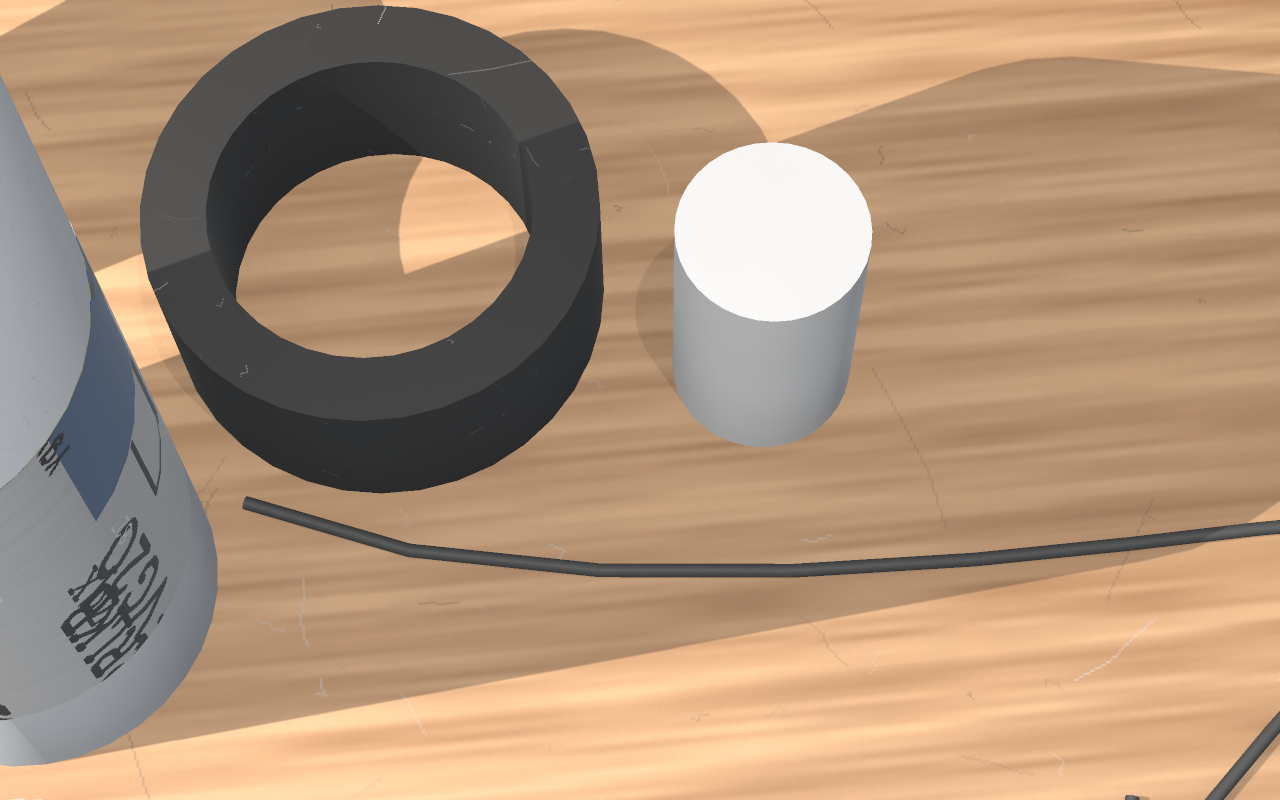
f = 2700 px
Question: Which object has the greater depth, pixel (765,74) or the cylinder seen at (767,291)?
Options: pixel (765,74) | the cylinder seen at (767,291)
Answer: pixel (765,74)

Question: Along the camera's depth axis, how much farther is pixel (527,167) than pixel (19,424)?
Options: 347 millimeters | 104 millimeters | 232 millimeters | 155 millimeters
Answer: 155 millimeters

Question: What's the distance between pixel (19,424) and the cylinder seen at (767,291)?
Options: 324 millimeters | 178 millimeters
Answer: 178 millimeters

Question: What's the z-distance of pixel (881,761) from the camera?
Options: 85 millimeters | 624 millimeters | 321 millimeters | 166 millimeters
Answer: 624 millimeters

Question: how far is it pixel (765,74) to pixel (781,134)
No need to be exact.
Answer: 18 millimeters

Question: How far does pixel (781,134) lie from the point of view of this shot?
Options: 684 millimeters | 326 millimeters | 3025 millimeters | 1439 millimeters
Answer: 684 millimeters

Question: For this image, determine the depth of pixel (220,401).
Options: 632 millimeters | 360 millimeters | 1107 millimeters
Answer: 632 millimeters

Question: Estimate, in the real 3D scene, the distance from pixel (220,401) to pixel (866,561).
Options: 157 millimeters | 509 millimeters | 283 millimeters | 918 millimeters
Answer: 157 millimeters

